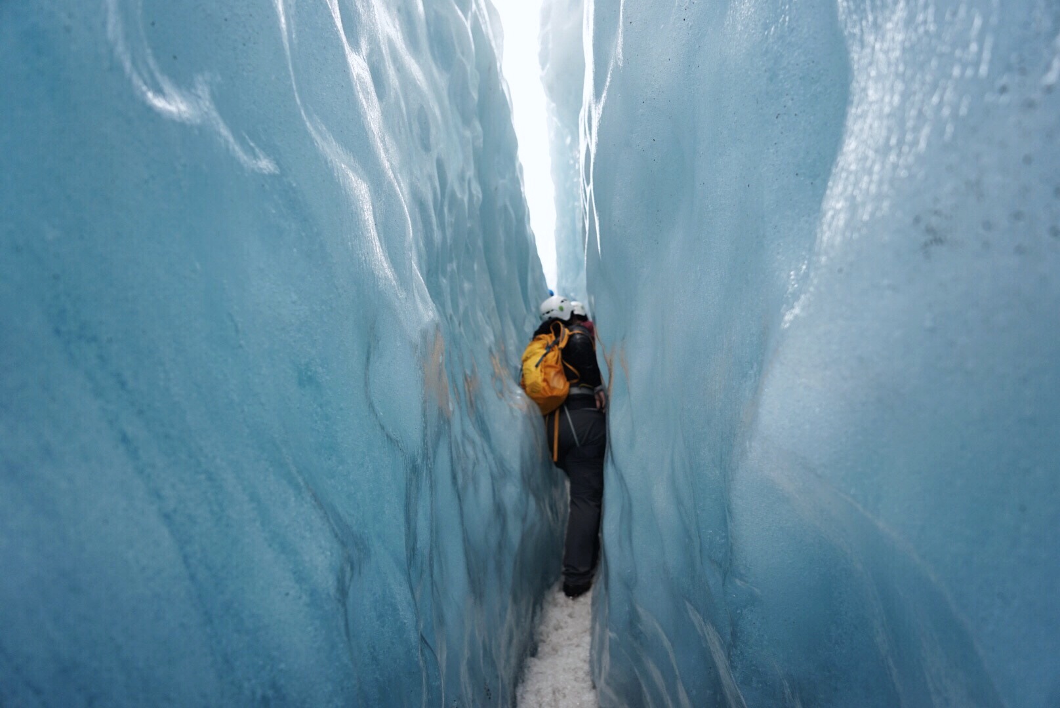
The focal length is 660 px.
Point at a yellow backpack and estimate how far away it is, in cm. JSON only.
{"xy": [546, 369], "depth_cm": 376.2}
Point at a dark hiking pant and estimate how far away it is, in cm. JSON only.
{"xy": [583, 482], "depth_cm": 375.5}
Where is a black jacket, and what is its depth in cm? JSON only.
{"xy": [576, 353], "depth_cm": 384.0}
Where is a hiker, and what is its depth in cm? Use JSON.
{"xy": [574, 432], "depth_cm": 377.4}
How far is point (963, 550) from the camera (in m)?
1.626
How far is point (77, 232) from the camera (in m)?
1.521
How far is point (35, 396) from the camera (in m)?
1.469
